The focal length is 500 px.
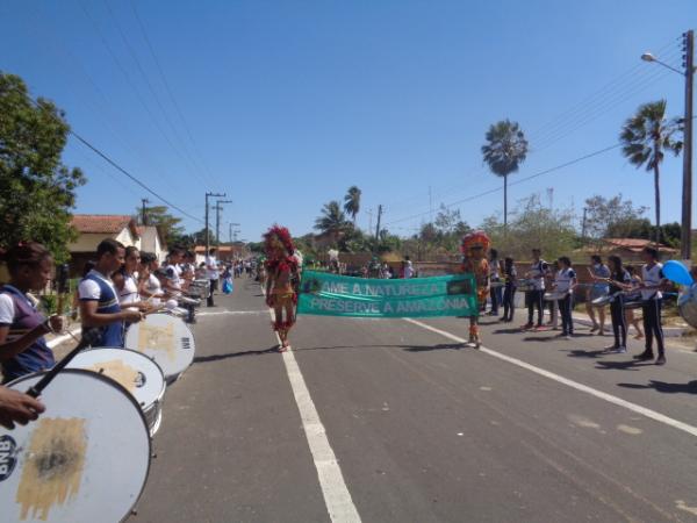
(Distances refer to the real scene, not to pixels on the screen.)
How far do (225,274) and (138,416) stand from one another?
78.5ft

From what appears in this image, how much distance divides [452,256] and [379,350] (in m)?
30.8

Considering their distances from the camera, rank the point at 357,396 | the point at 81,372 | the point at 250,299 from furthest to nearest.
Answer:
the point at 250,299 > the point at 357,396 > the point at 81,372

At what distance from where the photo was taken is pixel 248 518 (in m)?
3.34

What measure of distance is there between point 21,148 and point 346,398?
1566 centimetres

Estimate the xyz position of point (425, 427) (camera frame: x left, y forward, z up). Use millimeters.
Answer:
(-787, 5109, -1685)

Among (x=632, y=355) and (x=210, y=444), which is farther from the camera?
(x=632, y=355)

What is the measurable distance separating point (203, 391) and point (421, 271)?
2147cm

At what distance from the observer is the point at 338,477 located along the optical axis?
3.98 meters

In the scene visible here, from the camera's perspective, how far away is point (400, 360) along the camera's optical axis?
327 inches

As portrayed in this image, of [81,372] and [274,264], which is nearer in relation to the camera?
[81,372]

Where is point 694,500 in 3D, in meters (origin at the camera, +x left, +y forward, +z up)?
(-2.50, 3.63, -1.73)

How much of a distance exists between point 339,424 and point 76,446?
9.77 ft

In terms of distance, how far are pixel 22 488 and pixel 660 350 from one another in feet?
29.7

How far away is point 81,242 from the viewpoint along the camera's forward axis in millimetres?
35844

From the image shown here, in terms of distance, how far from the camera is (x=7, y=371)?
3.33 metres

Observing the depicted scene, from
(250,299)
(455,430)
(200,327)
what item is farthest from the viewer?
(250,299)

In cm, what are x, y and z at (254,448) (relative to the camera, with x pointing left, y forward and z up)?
(85, 456, -169)

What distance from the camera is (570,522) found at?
10.9ft

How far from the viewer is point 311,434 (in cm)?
491

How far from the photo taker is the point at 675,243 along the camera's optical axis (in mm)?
42469

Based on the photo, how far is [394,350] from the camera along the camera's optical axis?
925cm

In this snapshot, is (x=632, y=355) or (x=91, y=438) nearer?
(x=91, y=438)
